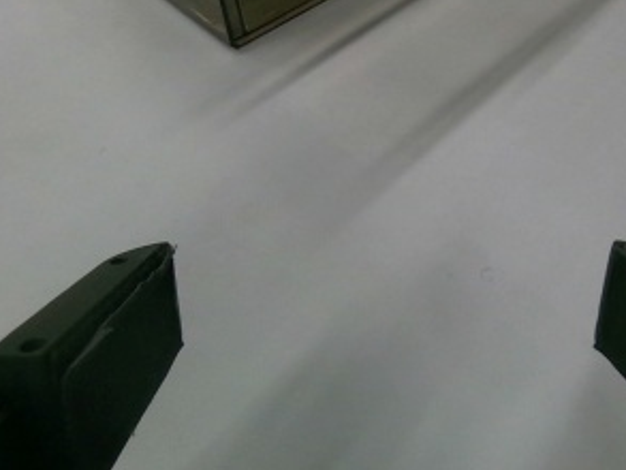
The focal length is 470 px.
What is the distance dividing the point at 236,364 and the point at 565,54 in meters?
0.198

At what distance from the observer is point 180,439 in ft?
0.456

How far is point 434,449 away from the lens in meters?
0.131

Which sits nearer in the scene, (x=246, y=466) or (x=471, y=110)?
(x=246, y=466)

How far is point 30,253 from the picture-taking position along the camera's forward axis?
0.575 ft

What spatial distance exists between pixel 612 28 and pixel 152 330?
0.807ft

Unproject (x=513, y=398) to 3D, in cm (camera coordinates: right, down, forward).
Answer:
(6.1, 4.9, 13.6)

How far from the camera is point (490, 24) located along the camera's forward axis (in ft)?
0.724

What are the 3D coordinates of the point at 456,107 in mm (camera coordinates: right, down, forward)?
(62, -55, 195)

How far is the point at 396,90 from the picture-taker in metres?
0.203

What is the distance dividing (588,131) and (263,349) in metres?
0.156

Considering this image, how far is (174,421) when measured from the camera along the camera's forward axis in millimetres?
141

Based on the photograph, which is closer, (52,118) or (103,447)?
(103,447)

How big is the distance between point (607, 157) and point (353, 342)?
0.415 ft

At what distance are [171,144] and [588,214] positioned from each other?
16.6cm

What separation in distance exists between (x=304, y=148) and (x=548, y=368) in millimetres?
120

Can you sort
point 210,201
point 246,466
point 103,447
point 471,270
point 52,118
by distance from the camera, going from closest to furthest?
point 103,447 → point 246,466 → point 471,270 → point 210,201 → point 52,118

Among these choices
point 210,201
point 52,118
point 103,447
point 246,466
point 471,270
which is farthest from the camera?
point 52,118

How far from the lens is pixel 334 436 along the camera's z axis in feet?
0.445

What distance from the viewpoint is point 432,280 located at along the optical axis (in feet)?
0.515

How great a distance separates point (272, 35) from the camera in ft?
0.745

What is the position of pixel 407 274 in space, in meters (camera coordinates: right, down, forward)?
(0.033, 0.014, 0.159)

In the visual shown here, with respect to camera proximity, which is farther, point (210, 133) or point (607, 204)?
point (210, 133)
